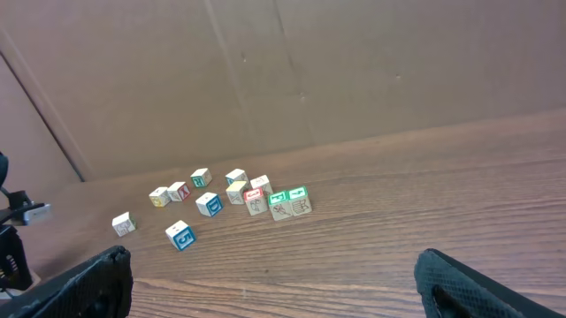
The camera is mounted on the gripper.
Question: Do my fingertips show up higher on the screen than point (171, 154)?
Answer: No

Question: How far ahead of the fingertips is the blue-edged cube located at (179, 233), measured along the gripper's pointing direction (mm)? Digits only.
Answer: 279

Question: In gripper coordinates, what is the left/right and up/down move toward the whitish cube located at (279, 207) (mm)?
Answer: left 3, then down 177

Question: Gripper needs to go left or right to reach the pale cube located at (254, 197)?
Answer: left

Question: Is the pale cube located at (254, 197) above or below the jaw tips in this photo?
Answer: Above

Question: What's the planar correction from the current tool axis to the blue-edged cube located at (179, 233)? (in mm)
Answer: left 157, then down 218

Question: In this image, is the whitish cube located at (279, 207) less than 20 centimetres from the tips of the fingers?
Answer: No

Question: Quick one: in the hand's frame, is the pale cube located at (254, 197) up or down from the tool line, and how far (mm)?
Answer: down 181

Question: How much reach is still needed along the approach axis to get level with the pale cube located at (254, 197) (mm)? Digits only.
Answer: 325

